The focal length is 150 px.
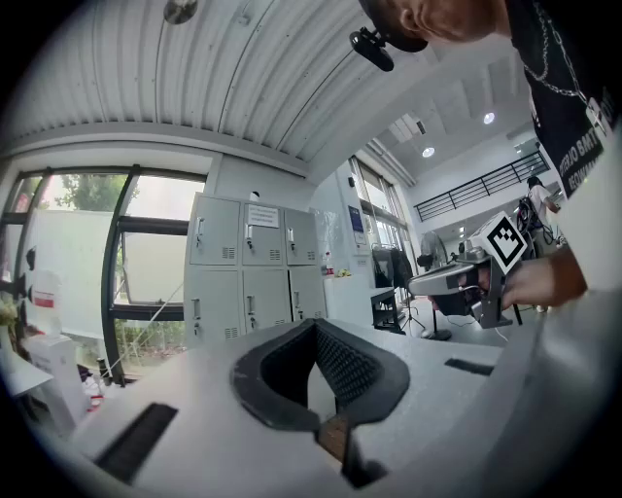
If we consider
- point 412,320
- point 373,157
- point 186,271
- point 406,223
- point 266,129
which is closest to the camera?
point 186,271

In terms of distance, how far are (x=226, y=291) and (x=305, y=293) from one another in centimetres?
50.9

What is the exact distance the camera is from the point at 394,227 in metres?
4.094

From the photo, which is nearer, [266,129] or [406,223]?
[266,129]

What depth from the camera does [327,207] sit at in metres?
2.089

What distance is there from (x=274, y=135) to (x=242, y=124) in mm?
401

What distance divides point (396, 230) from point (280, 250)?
424.0 centimetres

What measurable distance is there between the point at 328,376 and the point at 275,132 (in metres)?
2.062

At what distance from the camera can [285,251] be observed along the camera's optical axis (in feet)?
3.340

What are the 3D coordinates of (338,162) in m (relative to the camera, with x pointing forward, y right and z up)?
(1.742, 0.345, 1.114)

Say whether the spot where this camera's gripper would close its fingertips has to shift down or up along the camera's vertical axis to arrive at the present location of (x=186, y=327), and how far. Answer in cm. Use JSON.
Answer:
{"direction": "down", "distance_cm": 34.9}

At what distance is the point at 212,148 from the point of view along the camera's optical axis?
4.083 ft

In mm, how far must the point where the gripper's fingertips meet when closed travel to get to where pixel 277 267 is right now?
878

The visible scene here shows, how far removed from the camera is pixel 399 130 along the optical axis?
348.3 centimetres

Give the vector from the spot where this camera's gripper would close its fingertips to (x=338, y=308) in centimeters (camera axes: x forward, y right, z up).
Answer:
(96.7, 19.6, -41.5)

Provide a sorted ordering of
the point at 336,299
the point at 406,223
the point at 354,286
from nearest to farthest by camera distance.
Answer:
the point at 336,299 → the point at 354,286 → the point at 406,223

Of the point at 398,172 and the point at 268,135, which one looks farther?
the point at 398,172

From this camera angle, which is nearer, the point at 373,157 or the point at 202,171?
the point at 202,171

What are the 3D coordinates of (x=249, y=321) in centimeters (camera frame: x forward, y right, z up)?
(75.5, -36.1, -42.1)

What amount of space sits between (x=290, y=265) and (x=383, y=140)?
206.48 inches

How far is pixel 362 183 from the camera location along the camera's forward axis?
11.554 ft

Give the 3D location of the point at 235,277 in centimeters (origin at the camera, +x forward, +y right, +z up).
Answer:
(78.4, -44.2, -17.0)

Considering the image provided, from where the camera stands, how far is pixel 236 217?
34.48 inches

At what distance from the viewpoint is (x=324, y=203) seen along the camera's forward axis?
2.077m

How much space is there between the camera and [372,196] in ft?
12.413

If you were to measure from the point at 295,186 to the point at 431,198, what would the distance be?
5.860m

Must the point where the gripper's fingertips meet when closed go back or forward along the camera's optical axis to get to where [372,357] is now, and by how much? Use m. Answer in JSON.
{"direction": "back", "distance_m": 0.053}
